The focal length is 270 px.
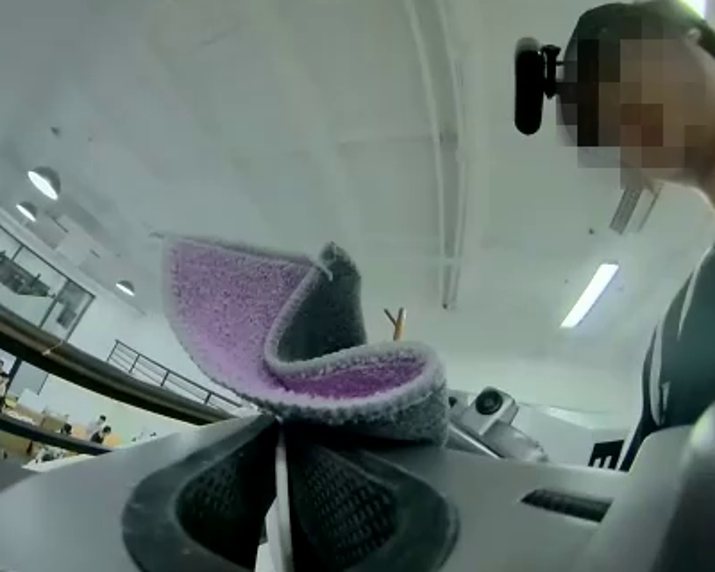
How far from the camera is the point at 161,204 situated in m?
3.715

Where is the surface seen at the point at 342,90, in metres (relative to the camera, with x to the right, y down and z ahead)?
(-0.047, -1.750, 2.140)

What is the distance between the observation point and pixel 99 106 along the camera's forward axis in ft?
6.746

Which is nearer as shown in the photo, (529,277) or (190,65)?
(190,65)

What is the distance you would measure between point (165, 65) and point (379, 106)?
227.7 centimetres

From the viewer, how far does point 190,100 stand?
7.425ft

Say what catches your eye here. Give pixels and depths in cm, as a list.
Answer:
- folded cloth (279, 335): 9.9 cm

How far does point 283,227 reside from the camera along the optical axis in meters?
3.886

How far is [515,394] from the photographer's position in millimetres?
3640

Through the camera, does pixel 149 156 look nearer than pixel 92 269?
Yes

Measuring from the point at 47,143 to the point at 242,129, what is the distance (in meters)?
3.783

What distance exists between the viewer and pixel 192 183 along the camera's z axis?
3.359 m

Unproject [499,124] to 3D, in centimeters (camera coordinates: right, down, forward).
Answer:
(124.2, -130.3, 205.1)

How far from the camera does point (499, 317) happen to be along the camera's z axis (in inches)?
162.49

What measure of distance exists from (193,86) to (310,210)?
81.08 inches

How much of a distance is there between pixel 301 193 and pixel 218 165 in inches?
46.64

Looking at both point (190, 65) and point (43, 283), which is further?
point (43, 283)

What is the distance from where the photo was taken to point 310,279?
10.7cm
